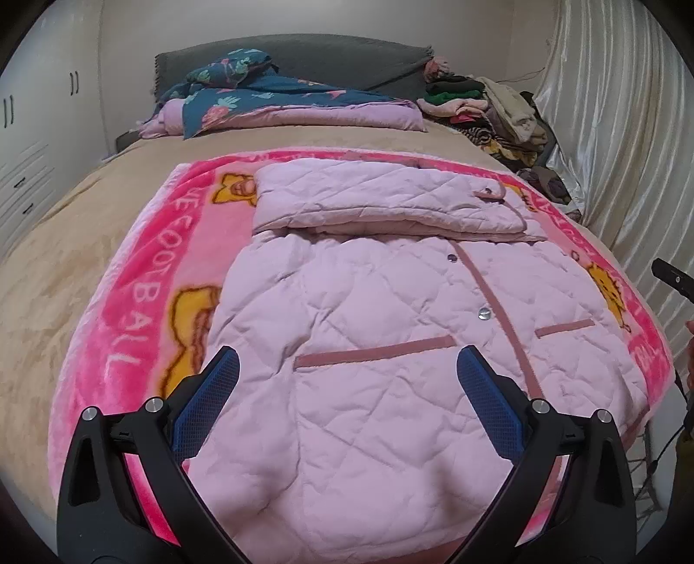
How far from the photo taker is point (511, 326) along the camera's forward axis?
0.24m

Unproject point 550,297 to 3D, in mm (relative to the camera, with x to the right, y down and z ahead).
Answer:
(268, 29, 275)

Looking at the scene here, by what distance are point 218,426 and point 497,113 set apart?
6.731 ft

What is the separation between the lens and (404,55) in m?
1.52

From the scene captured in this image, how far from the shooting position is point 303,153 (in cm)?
66.5

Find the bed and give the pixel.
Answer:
(57, 243)

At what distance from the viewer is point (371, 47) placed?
1474mm

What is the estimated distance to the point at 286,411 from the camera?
181mm

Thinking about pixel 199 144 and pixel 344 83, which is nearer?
pixel 199 144

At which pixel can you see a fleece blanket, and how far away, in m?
(143,278), 0.286 m

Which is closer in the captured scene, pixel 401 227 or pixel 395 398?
pixel 395 398

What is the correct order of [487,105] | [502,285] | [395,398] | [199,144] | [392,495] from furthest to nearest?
[487,105], [199,144], [502,285], [395,398], [392,495]

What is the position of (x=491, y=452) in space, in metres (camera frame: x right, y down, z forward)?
(0.113, 0.138, 0.152)

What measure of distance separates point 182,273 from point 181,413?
0.941 feet

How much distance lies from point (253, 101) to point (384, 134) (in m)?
0.64

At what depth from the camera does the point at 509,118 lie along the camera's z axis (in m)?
1.33

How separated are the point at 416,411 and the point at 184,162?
94.8 cm

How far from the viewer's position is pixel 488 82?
1381mm

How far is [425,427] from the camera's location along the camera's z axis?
17.0 centimetres
